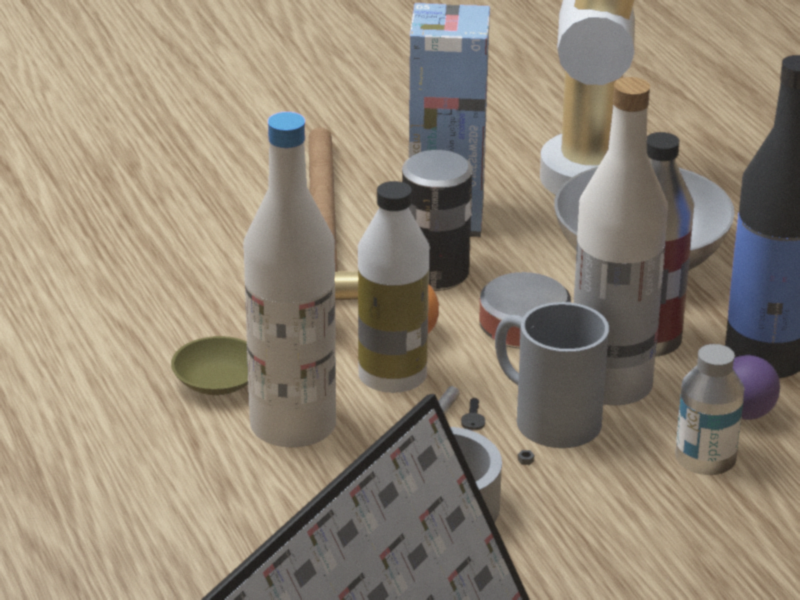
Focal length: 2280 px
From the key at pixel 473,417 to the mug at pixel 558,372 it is 0.11 meters.
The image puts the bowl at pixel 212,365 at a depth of 2.07 meters.
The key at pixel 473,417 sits 2.01 meters from the camera.
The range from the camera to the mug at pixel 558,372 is 1.93 meters.
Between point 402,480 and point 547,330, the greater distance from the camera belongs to point 547,330.
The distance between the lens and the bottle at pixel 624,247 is 1.94 meters.
